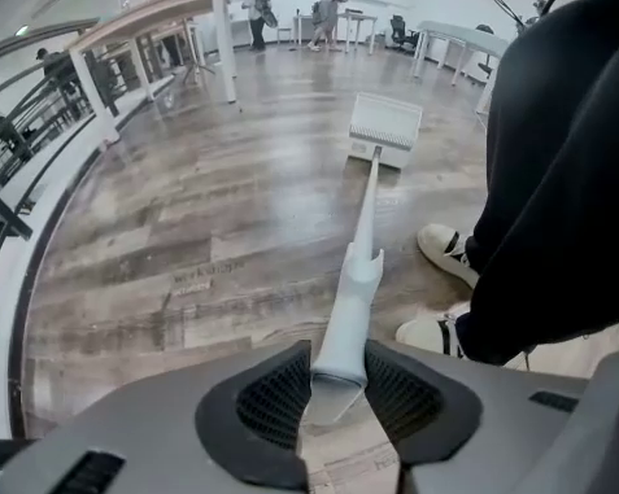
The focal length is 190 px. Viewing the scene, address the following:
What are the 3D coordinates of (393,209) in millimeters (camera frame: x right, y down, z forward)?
(259, -118, 563)

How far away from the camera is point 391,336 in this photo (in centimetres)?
37.5

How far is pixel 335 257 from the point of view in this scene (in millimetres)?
479

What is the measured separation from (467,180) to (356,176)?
0.514m

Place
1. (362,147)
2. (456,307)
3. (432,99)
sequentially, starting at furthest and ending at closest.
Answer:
(432,99) → (362,147) → (456,307)

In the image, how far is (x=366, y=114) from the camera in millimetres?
563

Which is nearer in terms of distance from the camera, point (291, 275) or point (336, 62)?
point (291, 275)

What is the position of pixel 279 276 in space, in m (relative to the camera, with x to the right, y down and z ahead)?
(-0.070, 0.070, 0.459)

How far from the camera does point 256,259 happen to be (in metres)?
0.485

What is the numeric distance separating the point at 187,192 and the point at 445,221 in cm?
87.5

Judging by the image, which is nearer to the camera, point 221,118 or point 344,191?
point 344,191

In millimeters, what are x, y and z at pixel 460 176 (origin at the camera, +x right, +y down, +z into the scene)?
(636, -305, 664)

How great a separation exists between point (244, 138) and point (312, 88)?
2.804 ft

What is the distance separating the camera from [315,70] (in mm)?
1630

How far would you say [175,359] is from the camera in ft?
1.191

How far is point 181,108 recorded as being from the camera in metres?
1.173

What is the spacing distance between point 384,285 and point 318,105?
43.63 inches

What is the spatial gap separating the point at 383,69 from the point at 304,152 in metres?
2.478

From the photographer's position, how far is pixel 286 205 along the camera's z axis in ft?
1.889

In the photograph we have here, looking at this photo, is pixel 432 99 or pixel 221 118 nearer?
pixel 221 118

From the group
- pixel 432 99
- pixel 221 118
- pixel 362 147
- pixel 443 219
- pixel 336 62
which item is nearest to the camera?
pixel 443 219

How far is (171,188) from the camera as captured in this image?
0.651 metres

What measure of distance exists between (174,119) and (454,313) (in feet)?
5.661
